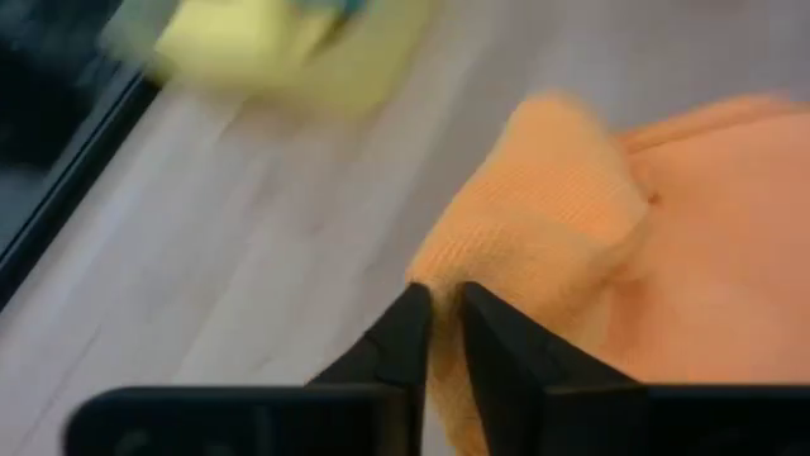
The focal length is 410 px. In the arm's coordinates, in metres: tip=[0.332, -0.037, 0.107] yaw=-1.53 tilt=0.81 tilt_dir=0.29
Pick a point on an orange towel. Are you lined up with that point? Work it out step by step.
Orange towel: pixel (634, 234)
Where the gripper would land if it went straight down: (486, 359)
Gap right in the image ≈ 0.065 m
Gap up in the image ≈ 0.035 m
Image right, in the arm's axes = (cos(yaw), sin(yaw)) = (cos(-1.53), sin(-1.53)) = (0.041, -0.999)
Image up, in the arm's axes = (-sin(yaw), cos(yaw)) = (0.999, 0.041)
Move = gap right × image right + gap up × image up = 0.065 × (0.041, -0.999) + 0.035 × (0.999, 0.041) = (0.038, -0.064) m
Goal = tip + move = (0.332, -0.037) + (0.038, -0.064) = (0.370, -0.101) m
Distance to move = √(0.038² + (-0.064)²) = 0.074 m
Lined up (within 0.02 m)? 0.074 ≥ 0.02, so no
